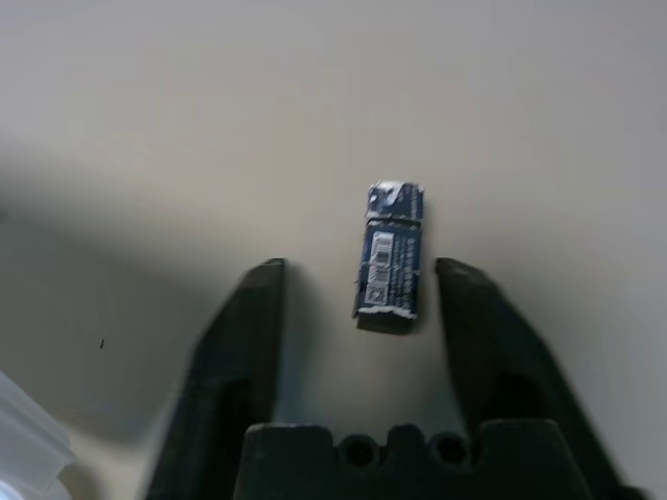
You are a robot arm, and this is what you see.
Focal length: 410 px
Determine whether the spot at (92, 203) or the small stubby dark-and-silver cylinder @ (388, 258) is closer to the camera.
the small stubby dark-and-silver cylinder @ (388, 258)

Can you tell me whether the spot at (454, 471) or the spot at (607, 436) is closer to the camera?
the spot at (454, 471)

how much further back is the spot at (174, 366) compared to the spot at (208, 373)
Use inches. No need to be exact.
2 in

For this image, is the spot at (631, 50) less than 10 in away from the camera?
yes

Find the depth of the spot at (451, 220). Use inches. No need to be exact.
5 in

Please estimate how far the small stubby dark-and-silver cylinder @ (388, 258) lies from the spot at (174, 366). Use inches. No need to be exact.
3 in

